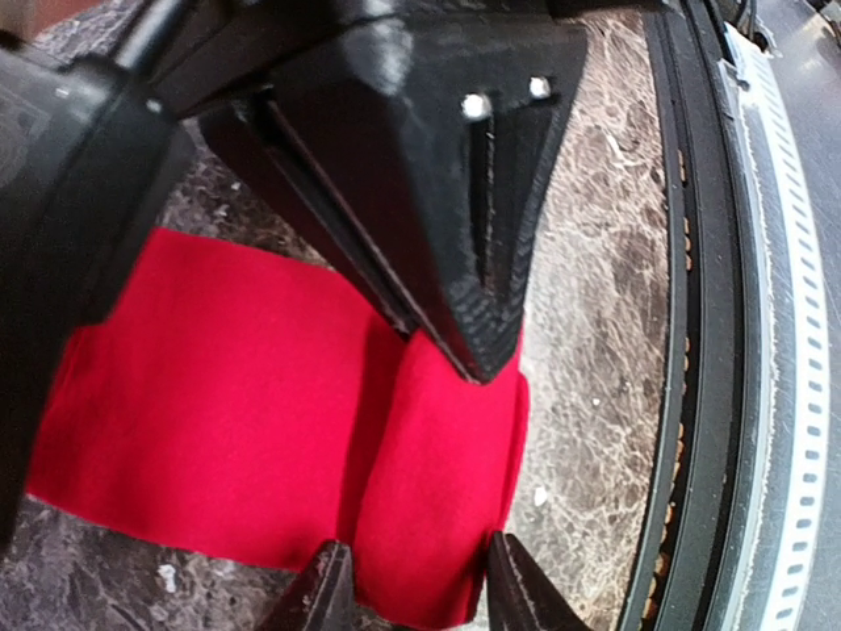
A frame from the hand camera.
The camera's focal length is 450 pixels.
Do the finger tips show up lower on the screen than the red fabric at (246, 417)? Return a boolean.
True

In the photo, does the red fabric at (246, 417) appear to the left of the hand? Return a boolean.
True

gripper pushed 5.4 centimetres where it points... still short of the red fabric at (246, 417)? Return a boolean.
False

